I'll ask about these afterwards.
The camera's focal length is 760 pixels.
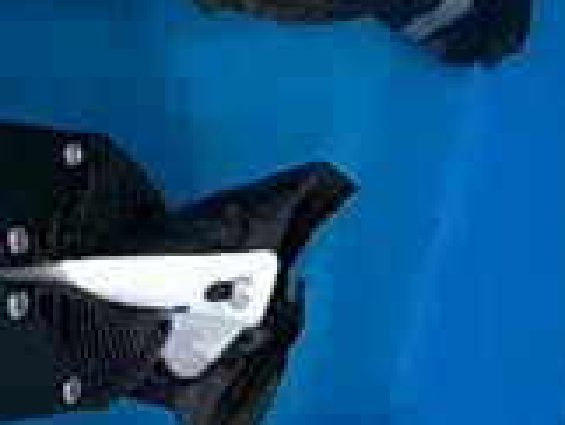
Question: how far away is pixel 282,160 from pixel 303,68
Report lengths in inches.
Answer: 1.1 inches

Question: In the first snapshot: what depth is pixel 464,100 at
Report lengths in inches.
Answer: 9.6 inches

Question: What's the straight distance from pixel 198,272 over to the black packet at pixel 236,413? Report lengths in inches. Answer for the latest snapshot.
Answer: 1.7 inches

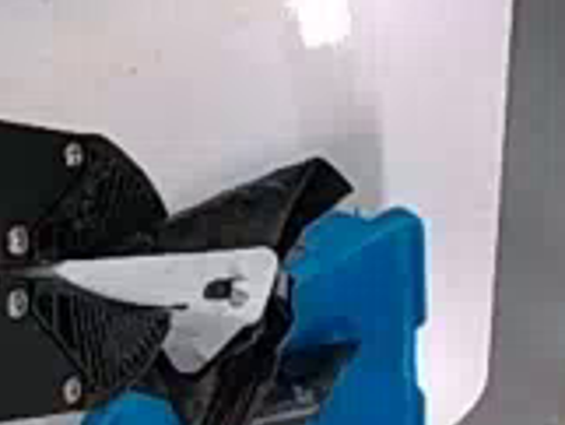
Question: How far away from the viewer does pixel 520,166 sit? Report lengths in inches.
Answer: 89.5 inches

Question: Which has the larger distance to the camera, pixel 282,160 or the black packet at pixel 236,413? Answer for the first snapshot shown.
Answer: pixel 282,160

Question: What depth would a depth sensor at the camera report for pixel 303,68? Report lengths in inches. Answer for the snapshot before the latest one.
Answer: 9.1 inches

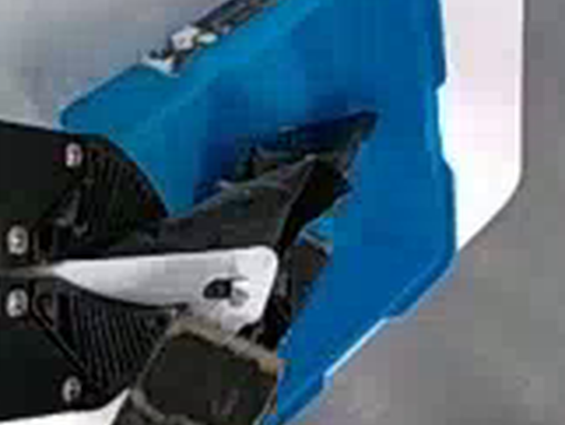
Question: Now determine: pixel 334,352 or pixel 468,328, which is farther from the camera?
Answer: pixel 468,328

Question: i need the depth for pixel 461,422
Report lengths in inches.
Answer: 135.6 inches

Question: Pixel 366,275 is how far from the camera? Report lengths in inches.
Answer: 25.5 inches

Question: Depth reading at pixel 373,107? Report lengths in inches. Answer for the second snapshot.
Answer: 20.3 inches

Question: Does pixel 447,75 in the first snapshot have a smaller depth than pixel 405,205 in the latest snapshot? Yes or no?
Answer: yes

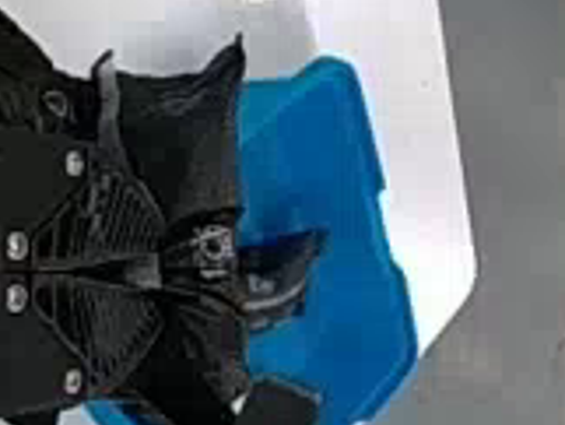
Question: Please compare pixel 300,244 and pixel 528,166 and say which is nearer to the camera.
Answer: pixel 300,244

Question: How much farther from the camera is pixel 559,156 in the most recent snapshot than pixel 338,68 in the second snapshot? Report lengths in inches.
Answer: 92.5 inches

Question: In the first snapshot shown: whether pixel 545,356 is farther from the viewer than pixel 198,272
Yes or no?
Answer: yes

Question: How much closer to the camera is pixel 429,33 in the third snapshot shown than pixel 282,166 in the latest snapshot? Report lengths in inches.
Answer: 3.2 inches

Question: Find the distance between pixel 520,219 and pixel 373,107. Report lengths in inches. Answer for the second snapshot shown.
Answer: 80.5 inches

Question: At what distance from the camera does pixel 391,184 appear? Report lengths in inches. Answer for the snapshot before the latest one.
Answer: 23.7 inches

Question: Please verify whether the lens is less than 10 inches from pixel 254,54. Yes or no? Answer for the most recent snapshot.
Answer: no

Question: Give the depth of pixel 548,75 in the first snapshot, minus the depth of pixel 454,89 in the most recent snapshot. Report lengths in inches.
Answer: -76.7 inches

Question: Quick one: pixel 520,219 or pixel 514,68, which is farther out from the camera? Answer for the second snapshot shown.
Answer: pixel 520,219

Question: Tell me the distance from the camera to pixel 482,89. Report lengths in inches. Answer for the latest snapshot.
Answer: 89.6 inches

